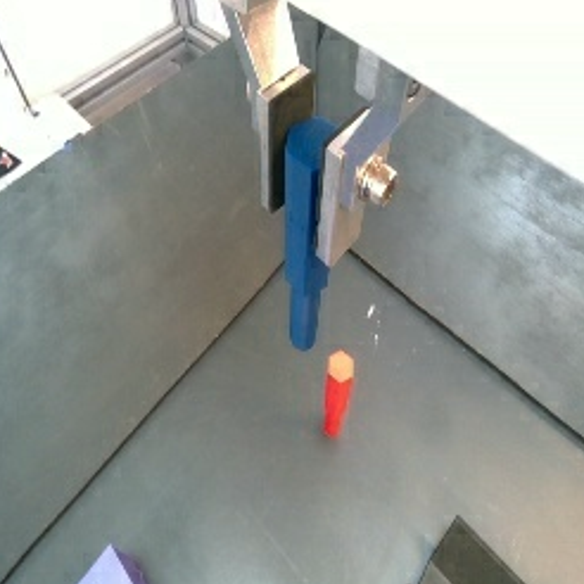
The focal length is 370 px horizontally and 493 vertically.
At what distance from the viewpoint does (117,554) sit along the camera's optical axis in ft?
0.944

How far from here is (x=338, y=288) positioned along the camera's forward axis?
471 millimetres

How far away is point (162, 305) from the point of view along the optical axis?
0.394 meters

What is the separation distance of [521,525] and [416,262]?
0.224 meters

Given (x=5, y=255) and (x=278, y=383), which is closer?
(x=5, y=255)

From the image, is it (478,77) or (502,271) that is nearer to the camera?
(478,77)

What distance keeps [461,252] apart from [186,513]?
14.12 inches

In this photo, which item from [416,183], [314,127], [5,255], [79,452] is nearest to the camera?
[314,127]

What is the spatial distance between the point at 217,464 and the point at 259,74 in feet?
1.024

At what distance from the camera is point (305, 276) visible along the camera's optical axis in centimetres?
17.1

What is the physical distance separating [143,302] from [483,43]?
14.66 inches

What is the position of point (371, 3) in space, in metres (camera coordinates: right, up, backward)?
(0.016, 0.044, -0.074)

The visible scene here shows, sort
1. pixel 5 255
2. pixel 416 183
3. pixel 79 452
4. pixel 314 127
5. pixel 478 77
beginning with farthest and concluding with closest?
pixel 416 183 > pixel 79 452 > pixel 5 255 > pixel 314 127 > pixel 478 77

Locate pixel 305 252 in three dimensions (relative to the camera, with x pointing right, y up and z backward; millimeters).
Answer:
(6, 13, -160)

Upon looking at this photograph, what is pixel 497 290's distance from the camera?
0.409 metres

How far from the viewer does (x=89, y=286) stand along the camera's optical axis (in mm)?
354

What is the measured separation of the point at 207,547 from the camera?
0.337 m

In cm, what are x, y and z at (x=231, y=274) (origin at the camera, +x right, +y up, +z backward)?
(-7.2, 1.6, -44.0)

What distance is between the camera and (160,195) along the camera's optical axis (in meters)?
0.392

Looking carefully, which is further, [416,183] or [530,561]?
[416,183]

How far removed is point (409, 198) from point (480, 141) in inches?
3.42

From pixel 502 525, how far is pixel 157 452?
13.19 inches

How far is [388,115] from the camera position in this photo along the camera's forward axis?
106mm
